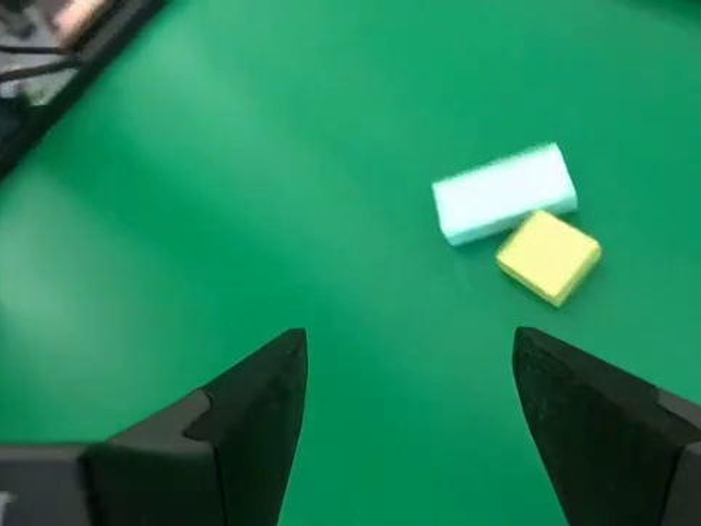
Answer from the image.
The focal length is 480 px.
> Locate the short mint-teal bar in 3D relative to the camera. Output x, y, z in m, where the axes are x right, y down, z forward.
(0.064, -0.033, 0.216)
